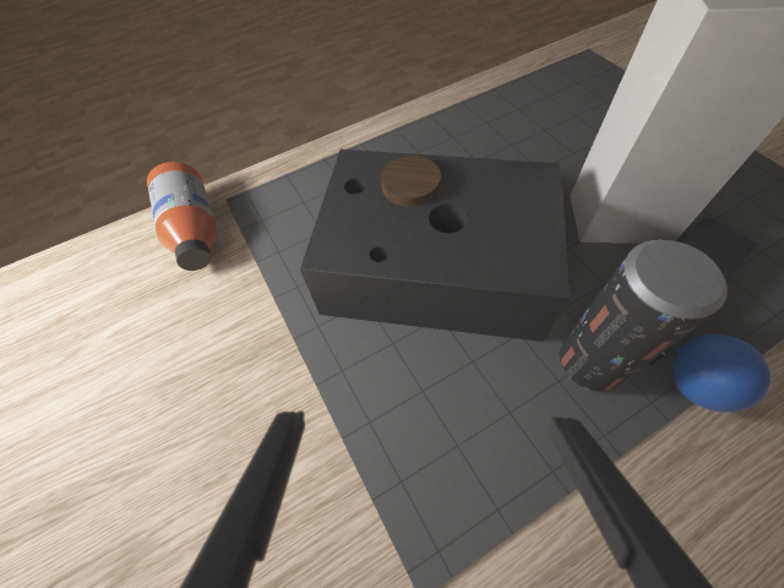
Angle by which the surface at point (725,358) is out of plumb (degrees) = 68
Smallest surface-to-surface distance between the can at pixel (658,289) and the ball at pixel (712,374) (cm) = 2.6
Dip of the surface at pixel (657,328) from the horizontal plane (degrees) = 90
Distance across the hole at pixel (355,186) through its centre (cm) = 2.0
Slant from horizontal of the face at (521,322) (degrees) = 90
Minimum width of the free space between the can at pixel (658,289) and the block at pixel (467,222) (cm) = 1.4
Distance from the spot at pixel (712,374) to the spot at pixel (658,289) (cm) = 11.5
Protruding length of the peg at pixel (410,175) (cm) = 1.1
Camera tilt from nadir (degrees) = 31
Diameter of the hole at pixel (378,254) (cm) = 1.5
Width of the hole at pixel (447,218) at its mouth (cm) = 3.1
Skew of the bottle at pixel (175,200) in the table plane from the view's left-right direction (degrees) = 66
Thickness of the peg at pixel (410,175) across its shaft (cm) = 5.1
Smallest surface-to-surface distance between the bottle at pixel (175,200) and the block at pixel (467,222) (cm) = 11.4
